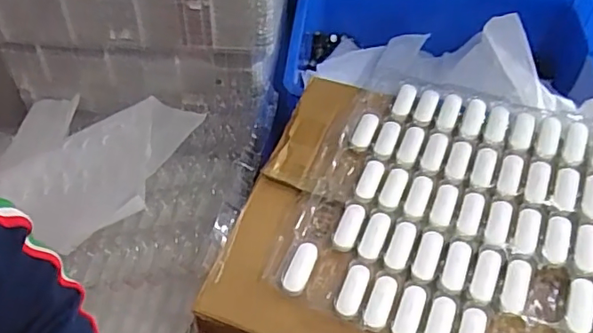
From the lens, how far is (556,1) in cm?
124.5

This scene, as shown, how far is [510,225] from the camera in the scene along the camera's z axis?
65.8cm

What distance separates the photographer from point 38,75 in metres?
0.94

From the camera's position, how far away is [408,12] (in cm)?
130.8

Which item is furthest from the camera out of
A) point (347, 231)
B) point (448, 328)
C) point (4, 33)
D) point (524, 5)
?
point (524, 5)

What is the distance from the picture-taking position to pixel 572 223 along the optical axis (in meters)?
0.66

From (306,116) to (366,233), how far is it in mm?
202

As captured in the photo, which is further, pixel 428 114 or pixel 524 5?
pixel 524 5

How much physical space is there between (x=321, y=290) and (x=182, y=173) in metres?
0.30

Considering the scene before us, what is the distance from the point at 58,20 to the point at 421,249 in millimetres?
630

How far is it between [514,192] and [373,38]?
0.73 metres

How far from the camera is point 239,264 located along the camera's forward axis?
62.8 centimetres

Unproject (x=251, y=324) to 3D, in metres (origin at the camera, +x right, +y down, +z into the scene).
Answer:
(-0.049, 0.170, 0.581)

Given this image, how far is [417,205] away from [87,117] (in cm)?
63.6

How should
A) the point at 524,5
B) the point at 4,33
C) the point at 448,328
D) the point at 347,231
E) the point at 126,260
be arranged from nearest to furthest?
the point at 448,328
the point at 347,231
the point at 126,260
the point at 4,33
the point at 524,5

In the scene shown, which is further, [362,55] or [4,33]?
[362,55]

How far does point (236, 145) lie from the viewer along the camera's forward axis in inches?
31.15

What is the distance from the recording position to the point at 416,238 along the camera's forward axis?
2.127ft

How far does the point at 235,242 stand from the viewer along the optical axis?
2.132ft

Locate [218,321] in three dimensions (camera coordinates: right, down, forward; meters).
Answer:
(-0.086, 0.169, 0.587)

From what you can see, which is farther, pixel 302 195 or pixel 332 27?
pixel 332 27

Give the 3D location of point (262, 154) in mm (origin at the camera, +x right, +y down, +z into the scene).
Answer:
(-48, -17, 754)

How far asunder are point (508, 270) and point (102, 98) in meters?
0.71
